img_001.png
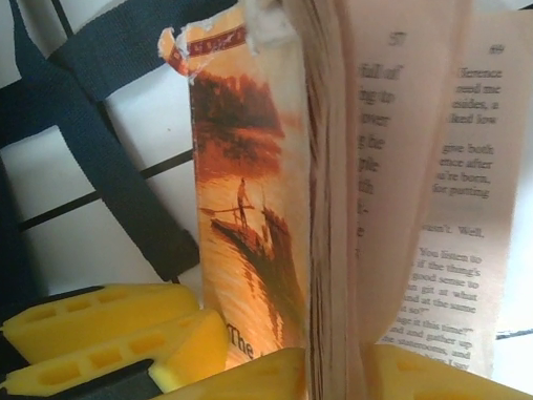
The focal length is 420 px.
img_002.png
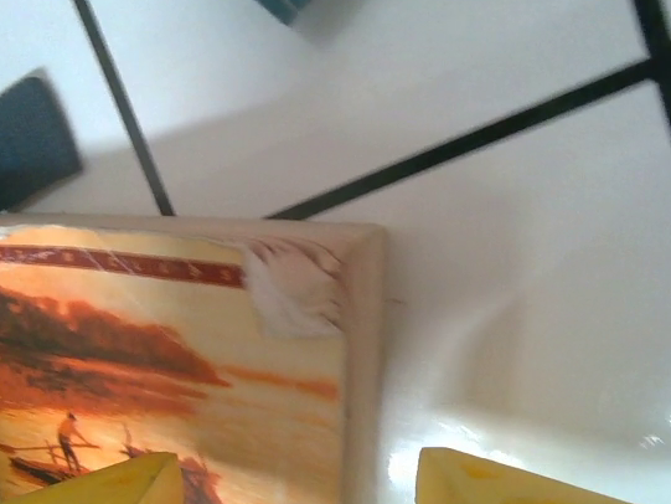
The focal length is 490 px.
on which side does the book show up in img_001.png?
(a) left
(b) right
(b) right
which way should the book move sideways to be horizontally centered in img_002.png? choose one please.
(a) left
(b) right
(b) right
